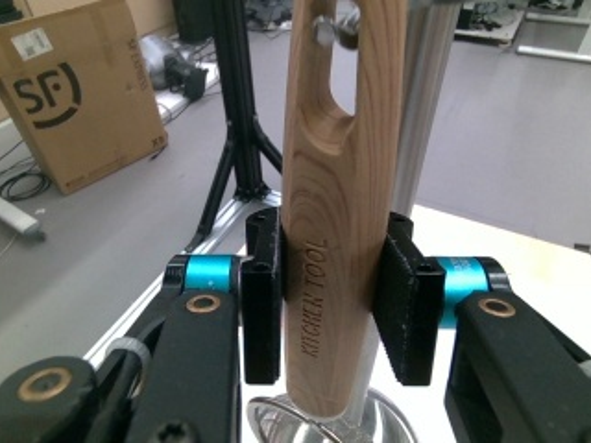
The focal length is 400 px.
**Question:** closer to camera: the spot at pixel column 434, row 32 or the spot at pixel column 337, row 410?
**Answer:** The spot at pixel column 434, row 32

**Question:** 80 centimetres: is the spot at pixel column 390, row 394 farther than that from the camera?
**Answer:** No

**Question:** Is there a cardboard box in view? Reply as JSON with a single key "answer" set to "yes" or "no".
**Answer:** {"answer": "yes"}

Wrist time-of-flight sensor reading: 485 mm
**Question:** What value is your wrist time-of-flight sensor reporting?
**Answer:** 485 mm

**Question:** Looking at this photo, what's the depth of the wooden handle near column 338, row 213?
**Answer:** Around 8.7 centimetres

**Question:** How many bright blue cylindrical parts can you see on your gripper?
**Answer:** There are two bright blue cylindrical parts on the gripper.

**Question:** Which is more close to camera, the spot at pixel column 109, row 312 or the spot at pixel column 67, row 418?
**Answer:** The spot at pixel column 67, row 418

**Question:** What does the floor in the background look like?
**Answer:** The floor is a plain, smooth grey surface.

